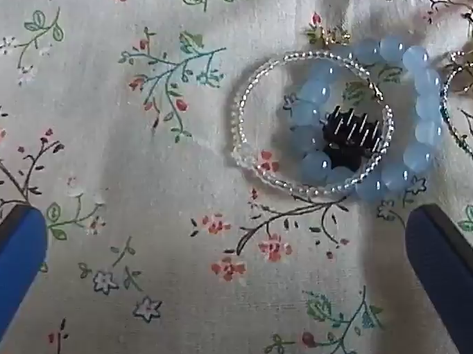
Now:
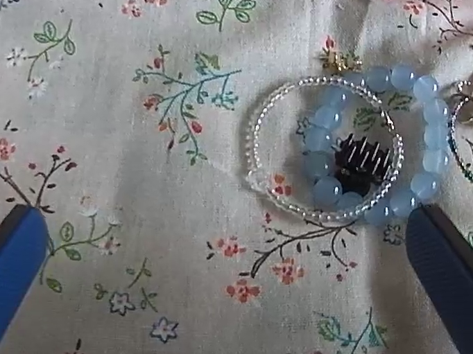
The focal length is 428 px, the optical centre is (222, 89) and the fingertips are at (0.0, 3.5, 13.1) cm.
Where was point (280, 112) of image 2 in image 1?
[266, 88]
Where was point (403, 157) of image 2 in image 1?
[393, 129]
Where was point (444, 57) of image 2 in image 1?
[435, 27]
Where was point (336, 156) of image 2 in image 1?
[323, 130]
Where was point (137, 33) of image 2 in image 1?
[123, 17]
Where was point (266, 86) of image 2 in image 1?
[252, 62]
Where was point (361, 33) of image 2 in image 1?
[348, 7]
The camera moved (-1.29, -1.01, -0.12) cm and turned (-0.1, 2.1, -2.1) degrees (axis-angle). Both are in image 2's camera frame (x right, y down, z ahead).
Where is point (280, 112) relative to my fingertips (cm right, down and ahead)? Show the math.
Match in image 1: (266, 88)
Lens distortion: small
Corrected for the turn = (266, 88) rotated by (0.1, -2.1, 2.1) degrees = (250, 89)
Disparity in x = 250 − 280 = -30 px
Pixels from centre = 250 − 222 = 28 px
Depth = (focal length × move right − pixels from centre × move ahead) / disparity = (428 × (-1.29) − 28 × (-0.12)) / (-30) = (-552.12 − (-3.36)) / (-30) = -548.76 / (-30) = 18.3 cm
Right of the camera = (x − centre x) × depth / focal length = (280 − 222) × 18.3 / 428 = 2.5 cm
Down from the camera = (y − centre y) × depth / focal length = (112 − 89) × 18.3 / 428 = 1.0 cm
From the fingertips = (right, down, depth) − fingertips = (2.5, 1.0, 18.3) − (0.0, 3.5, 13.1) = (2.5, -2.5, 5.2) cm
Between the fingers? no
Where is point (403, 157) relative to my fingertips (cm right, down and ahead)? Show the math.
Match in image 1: (393, 129)
Lens distortion: too large to triangulate
Depth by eye ≈ 16.2 cm
Right of the camera ≈ 7.4 cm
Down from the camera ≈ 2.8 cm
From the fingertips = (right, down, depth) − fingertips = (7.4, 2.8, 16.2) − (0.0, 3.5, 13.1) = (7.4, -0.7, 3.1) cm
Between the fingers? no
